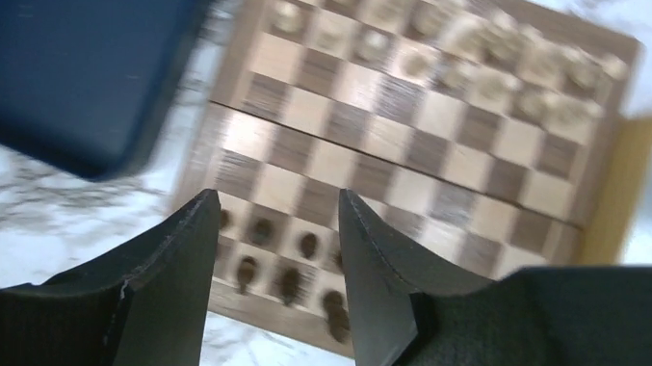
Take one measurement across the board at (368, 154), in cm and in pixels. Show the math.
Real span ≈ 28.3 cm
Edges: (211, 100), (580, 228)
Span in pixels = √((580 − 211)² + (228 − 100)²) = 391 px
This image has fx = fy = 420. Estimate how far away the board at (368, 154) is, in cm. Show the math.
Depth = focal length × real span / span in pixels = 420 × 28.3 / 391 = 30.4 cm
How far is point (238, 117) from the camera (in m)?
0.298
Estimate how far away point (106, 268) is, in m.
0.079
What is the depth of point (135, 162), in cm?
28.9
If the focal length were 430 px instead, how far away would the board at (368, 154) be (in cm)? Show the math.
Depth = focal length × real span / span in pixels = 430 × 28.3 / 391 = 31.1 cm
